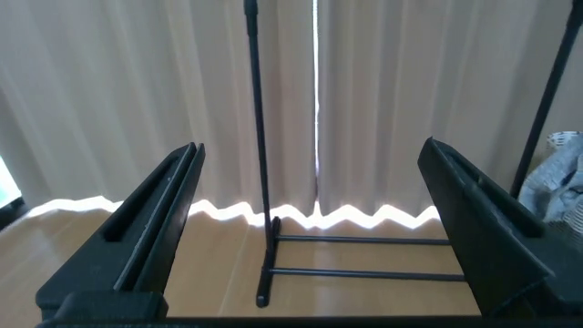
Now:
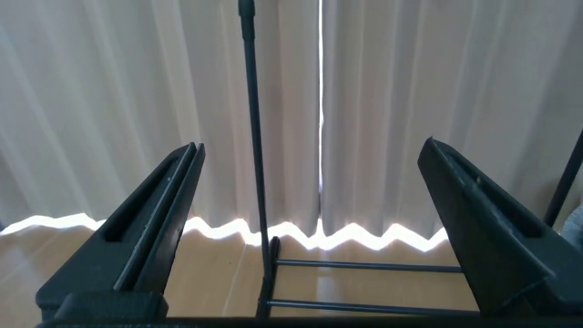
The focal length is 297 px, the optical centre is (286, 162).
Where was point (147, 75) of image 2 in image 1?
[161, 69]
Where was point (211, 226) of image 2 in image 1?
[218, 207]
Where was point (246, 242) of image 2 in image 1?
[249, 223]
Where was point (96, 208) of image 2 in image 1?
[113, 191]
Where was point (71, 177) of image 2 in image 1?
[89, 164]
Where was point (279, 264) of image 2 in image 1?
[280, 240]
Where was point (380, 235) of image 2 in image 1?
[372, 214]
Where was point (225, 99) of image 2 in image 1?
[231, 90]
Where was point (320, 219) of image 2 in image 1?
[317, 201]
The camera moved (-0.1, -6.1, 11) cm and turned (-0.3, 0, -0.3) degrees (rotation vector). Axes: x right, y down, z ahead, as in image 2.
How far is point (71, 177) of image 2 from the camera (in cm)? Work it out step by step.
Match in image 1: (89, 164)
Lens distortion: small
Without the rotation = (89, 164) rotated by (0.3, 0, 0.3) degrees = (89, 161)
Shift in x = 89 - 71 = 18 px
Pixels from centre = 89 - 286 = -197 px
Depth = (focal length * move right - pixels from centre * move ahead) / shift = (297 * (-0.1) - (-197) * 11) / 18 = (-29.7 - (-2167)) / 18 = 2137.3 / 18 = 118.7 cm
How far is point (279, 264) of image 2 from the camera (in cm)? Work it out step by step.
Match in image 1: (280, 240)
Lens distortion: small
Without the rotation = (280, 240) rotated by (0.3, 0, 0.3) degrees = (280, 238)
Shift in y = 238 - 264 = -26 px
Pixels from centre = 238 - 162 = 76 px
Depth = (focal length * move down - pixels from centre * move ahead) / shift = (297 * (-6.1) - 76 * 11) / (-26) = (-1811.7 - 836) / (-26) = -2647.7 / (-26) = 101.8 cm
